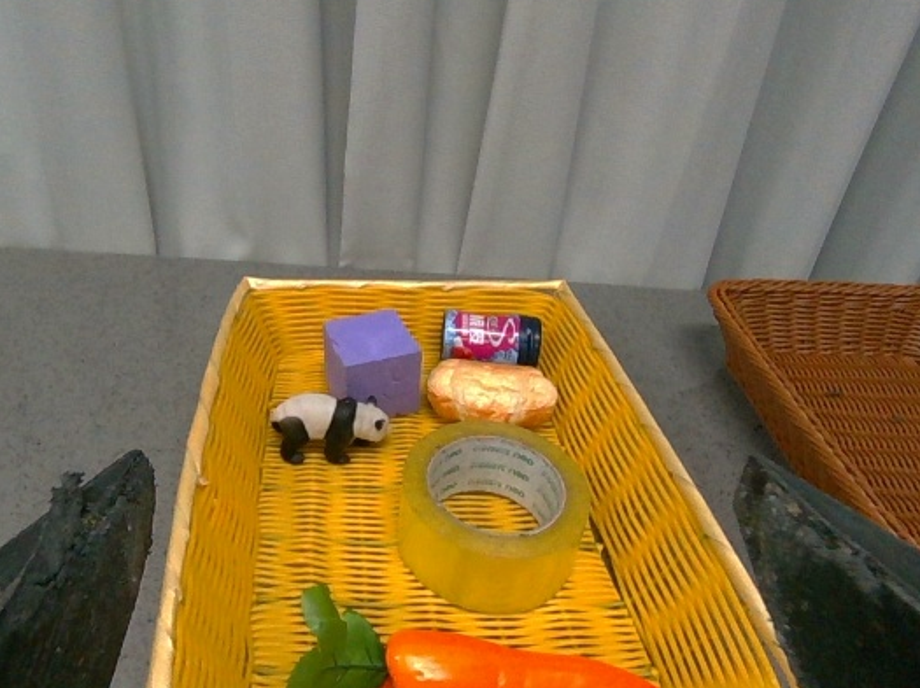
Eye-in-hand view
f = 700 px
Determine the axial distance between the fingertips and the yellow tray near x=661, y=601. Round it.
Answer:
0.18 metres
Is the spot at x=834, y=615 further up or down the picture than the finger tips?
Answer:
Down
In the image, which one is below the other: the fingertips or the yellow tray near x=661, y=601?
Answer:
The yellow tray near x=661, y=601
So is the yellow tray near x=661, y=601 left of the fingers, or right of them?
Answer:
Right
